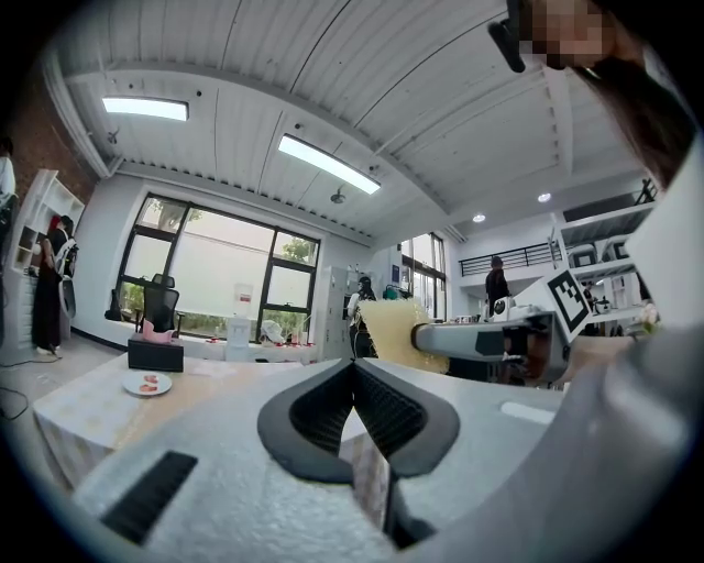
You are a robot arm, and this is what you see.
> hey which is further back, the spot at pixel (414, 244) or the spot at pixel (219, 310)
The spot at pixel (414, 244) is the farther one.
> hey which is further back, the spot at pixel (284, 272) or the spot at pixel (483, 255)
The spot at pixel (483, 255) is the farther one.
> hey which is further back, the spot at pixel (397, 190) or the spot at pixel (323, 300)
The spot at pixel (323, 300) is the farther one.
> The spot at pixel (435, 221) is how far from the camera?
It's about 2.74 m away.
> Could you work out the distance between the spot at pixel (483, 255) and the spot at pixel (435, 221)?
It comes to 4.50 m.
